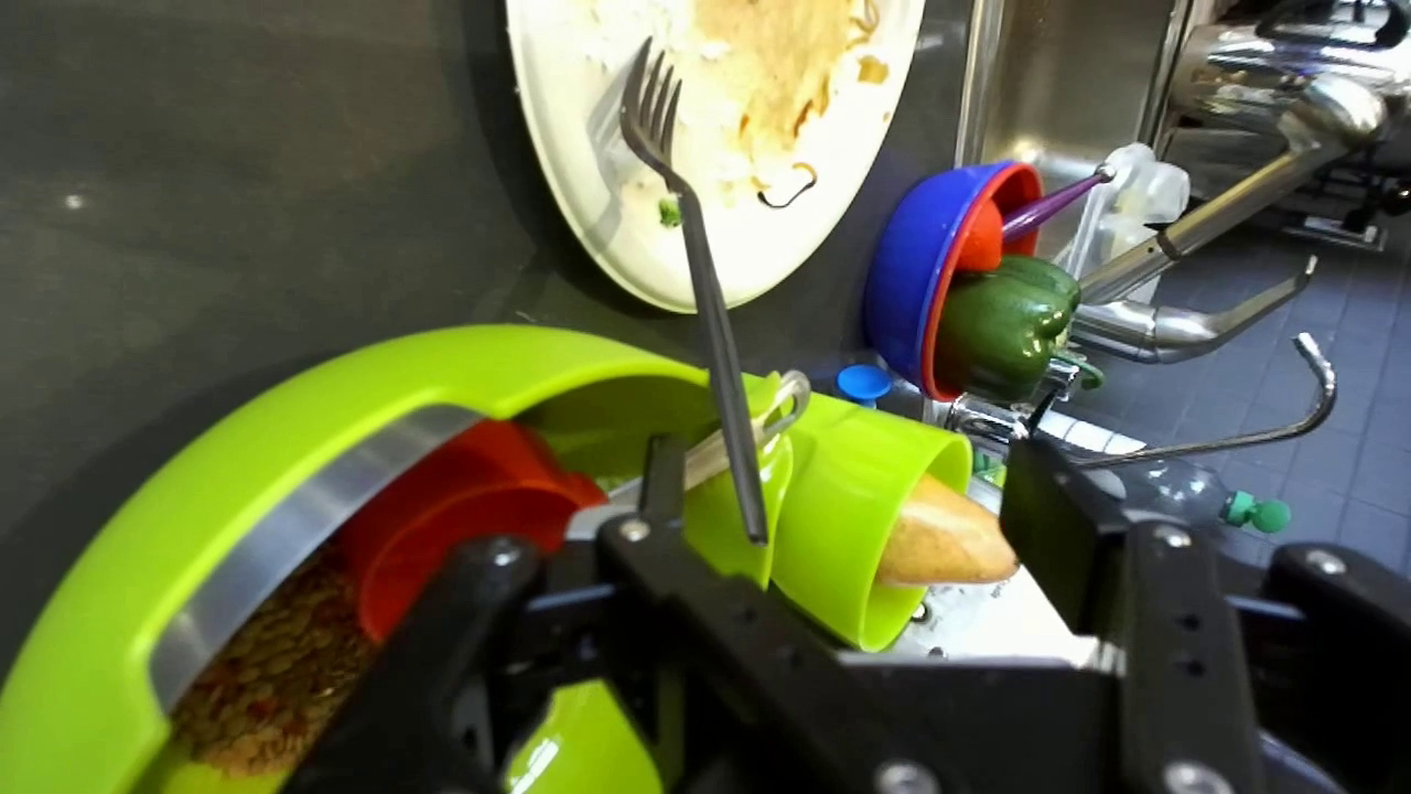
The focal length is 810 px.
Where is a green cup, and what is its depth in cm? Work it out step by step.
Location: (864, 450)
Edges: (828, 627), (891, 414)
Size in pixels = √((891 − 828)² + (627 − 414)²) = 222 px
True size ≈ 7.9 cm
Distance from the camera = focal length × true size / size in pixels = 810 × 7.9 / 222 = 28.8 cm
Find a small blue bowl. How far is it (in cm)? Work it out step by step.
Location: (928, 227)
Edges: (894, 369), (981, 166)
Size in pixels = √((981 − 894)² + (369 − 166)²) = 221 px
True size ≈ 11.6 cm
Distance from the camera = focal length × true size / size in pixels = 810 × 11.6 / 221 = 42.5 cm
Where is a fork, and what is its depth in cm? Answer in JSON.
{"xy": [648, 100], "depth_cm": 24.7}
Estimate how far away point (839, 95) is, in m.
0.346
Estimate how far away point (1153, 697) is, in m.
0.080
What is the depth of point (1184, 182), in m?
0.828
